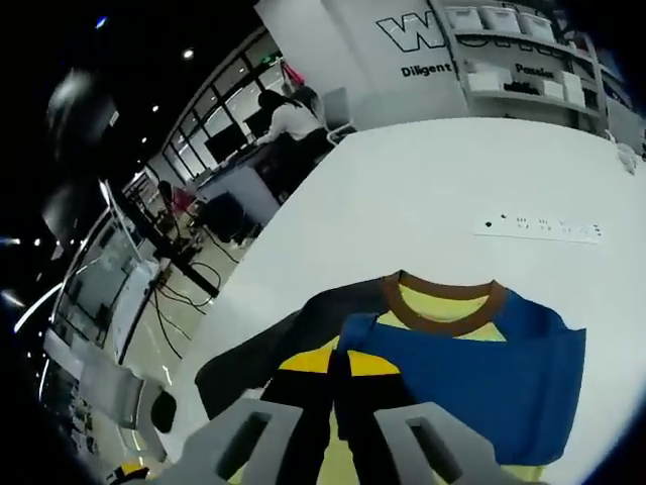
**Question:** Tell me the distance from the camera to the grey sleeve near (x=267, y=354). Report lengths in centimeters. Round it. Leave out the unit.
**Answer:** 25

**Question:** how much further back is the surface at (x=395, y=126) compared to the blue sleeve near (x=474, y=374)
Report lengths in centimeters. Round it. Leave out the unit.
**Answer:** 57

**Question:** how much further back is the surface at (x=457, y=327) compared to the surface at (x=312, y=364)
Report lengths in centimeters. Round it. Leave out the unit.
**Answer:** 10

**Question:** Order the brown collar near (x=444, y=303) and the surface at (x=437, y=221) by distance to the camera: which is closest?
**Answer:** brown collar near (x=444, y=303)

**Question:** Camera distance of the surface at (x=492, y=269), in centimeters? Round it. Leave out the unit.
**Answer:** 21

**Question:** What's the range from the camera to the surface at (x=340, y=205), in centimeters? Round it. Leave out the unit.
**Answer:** 44

